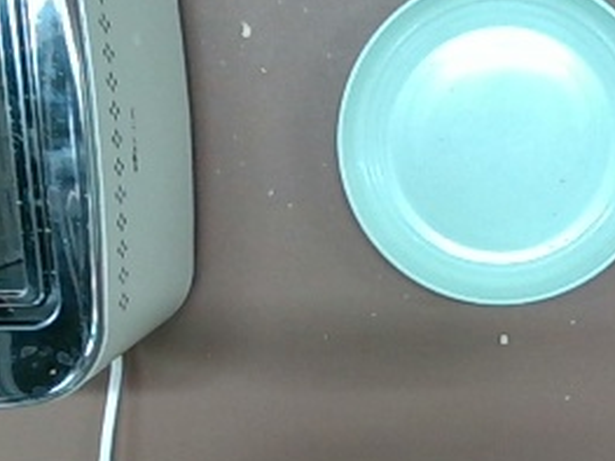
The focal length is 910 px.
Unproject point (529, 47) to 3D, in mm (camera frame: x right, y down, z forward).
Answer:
(134, -109, 545)

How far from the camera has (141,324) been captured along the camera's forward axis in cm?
49.3

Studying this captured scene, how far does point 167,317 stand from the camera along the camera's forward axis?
56.6cm

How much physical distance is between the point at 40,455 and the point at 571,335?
0.371 meters

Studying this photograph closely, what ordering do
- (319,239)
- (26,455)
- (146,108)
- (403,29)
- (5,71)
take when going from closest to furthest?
1. (5,71)
2. (146,108)
3. (403,29)
4. (319,239)
5. (26,455)

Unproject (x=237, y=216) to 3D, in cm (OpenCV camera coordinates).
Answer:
(-4.4, -0.8, 59.3)

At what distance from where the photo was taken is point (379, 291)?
586mm

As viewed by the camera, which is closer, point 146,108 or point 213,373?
point 146,108

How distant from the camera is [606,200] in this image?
1.791ft

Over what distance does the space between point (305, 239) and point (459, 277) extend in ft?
0.336

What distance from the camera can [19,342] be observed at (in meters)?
0.428

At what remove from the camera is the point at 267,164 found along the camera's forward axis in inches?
23.07

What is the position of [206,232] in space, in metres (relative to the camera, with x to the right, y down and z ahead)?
(-0.063, 0.002, 0.597)

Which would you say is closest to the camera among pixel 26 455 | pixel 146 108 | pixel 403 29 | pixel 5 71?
pixel 5 71

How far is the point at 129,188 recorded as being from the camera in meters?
0.463

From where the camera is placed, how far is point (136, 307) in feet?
1.574

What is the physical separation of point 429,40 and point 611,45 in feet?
0.354

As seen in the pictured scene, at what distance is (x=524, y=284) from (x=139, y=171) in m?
0.241

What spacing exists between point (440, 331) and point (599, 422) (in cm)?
12.3

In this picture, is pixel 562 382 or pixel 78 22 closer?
pixel 78 22

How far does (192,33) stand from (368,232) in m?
0.164

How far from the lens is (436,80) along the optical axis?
0.557m

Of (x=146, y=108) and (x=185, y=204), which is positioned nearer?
(x=146, y=108)
